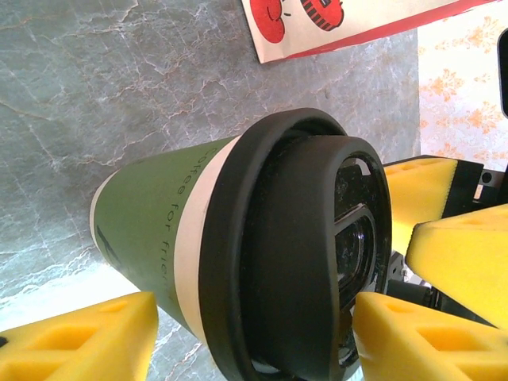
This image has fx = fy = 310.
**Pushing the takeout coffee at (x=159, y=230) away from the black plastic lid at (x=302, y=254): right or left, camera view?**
Left.

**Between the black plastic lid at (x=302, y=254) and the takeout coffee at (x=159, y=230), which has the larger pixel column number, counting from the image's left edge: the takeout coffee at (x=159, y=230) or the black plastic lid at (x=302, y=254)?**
The black plastic lid.

